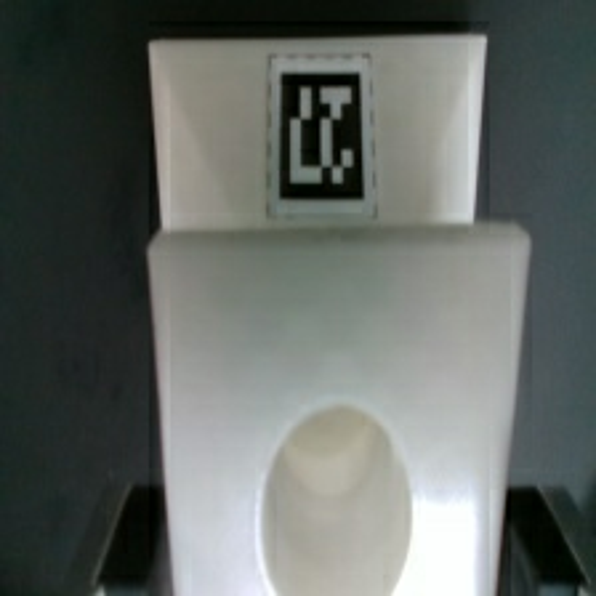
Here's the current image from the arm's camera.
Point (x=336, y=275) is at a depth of 6.3 centimetres.
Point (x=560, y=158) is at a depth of 12.4 centimetres.
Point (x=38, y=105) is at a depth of 11.8 centimetres.
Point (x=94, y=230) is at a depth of 12.5 centimetres.
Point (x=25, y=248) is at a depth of 12.5 centimetres.
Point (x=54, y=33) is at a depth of 11.5 centimetres.
